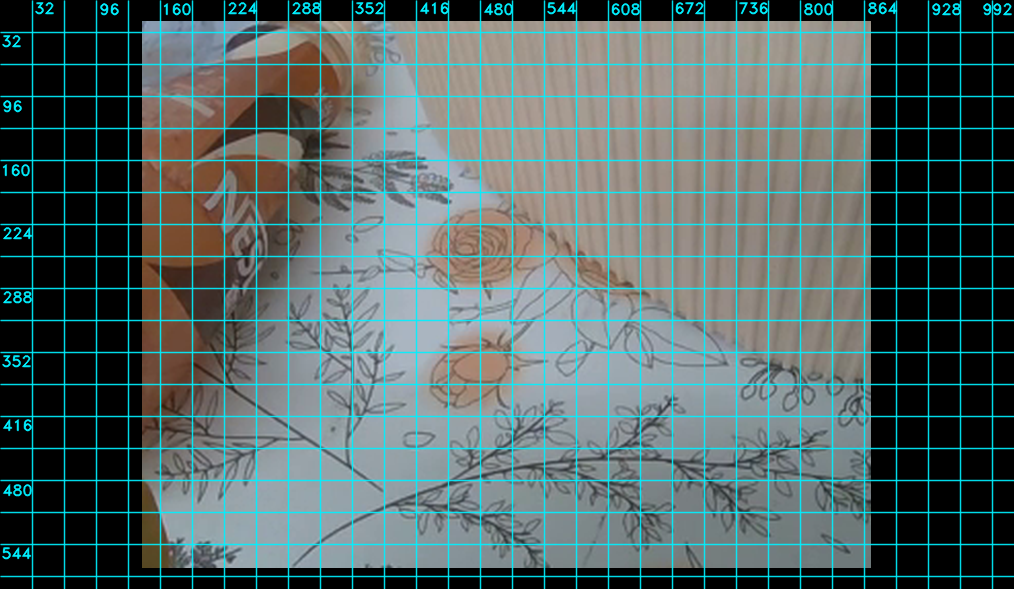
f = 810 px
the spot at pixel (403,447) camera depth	0.19m.
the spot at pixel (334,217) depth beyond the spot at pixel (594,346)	0.04m.
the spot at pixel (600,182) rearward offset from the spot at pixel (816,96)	0.06m.
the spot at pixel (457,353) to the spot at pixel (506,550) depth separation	0.03m.
